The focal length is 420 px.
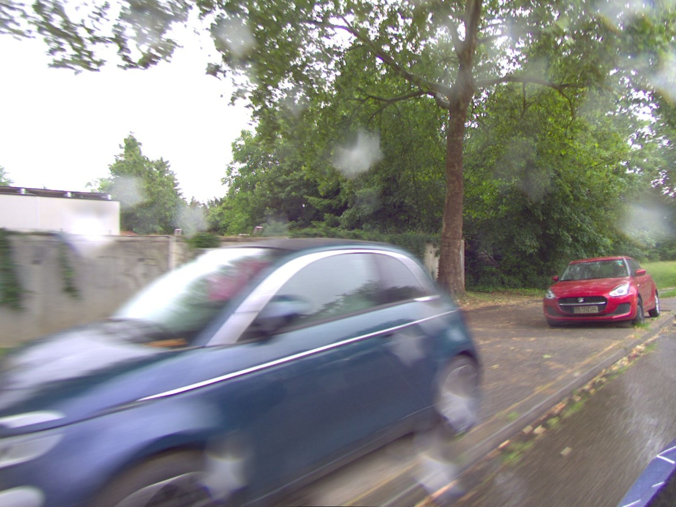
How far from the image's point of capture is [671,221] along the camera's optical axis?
3540cm

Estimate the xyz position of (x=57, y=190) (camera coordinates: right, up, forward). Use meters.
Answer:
(-13.15, 2.82, 19.42)

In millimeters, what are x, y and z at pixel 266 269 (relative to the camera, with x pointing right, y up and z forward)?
(-400, -86, 2317)

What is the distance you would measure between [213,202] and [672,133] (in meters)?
49.3

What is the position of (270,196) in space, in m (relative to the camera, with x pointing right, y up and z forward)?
(-5.29, 4.30, 32.51)

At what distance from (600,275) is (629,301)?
106 cm

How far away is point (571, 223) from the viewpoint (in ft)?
61.9

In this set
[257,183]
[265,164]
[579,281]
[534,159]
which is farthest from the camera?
[265,164]

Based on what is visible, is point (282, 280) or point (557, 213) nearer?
point (282, 280)

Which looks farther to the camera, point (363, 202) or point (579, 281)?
point (363, 202)

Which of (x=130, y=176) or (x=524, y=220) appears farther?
(x=130, y=176)

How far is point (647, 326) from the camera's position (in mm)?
7916

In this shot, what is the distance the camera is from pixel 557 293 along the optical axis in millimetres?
8635

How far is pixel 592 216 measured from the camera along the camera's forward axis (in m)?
20.9

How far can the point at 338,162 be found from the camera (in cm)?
1812

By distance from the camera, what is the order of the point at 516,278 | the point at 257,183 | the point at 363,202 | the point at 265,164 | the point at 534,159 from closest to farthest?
1. the point at 534,159
2. the point at 516,278
3. the point at 363,202
4. the point at 257,183
5. the point at 265,164

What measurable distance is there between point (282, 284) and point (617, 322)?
7963mm

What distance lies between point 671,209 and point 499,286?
993 inches

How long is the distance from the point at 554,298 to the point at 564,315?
0.38 meters

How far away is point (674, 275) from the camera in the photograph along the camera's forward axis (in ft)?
136

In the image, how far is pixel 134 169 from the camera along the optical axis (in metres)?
40.4

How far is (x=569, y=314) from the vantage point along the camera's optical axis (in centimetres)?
862

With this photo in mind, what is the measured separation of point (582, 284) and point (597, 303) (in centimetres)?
47
